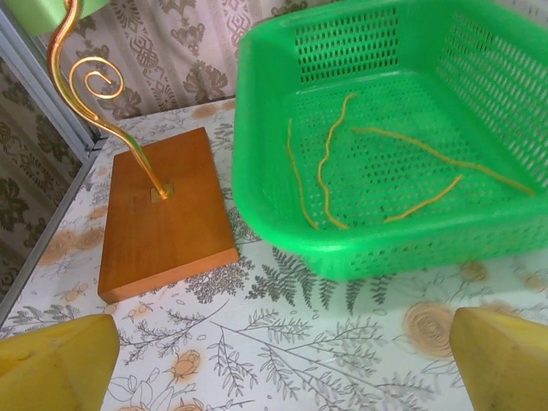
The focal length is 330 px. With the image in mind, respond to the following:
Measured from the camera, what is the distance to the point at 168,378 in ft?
0.766

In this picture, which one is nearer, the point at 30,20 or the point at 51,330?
the point at 51,330

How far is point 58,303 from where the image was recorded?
0.296 meters

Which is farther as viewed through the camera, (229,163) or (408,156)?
(229,163)

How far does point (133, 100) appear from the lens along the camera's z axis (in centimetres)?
52.3

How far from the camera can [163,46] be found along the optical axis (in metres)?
0.469

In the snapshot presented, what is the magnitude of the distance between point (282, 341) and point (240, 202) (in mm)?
107

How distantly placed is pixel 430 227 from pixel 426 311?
0.317ft

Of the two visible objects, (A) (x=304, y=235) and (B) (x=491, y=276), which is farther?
(B) (x=491, y=276)

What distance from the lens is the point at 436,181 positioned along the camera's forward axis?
30.9cm

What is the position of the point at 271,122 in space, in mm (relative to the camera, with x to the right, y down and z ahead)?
(-6, -84, 337)

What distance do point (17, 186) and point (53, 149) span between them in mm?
94

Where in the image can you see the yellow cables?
(319,169)

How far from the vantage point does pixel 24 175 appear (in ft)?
1.426

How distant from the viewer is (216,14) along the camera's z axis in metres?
0.442

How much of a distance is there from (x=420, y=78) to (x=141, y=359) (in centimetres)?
44.6

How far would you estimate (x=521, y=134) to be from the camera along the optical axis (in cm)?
28.7

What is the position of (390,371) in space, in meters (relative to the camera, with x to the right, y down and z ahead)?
(0.073, 0.105, 0.211)
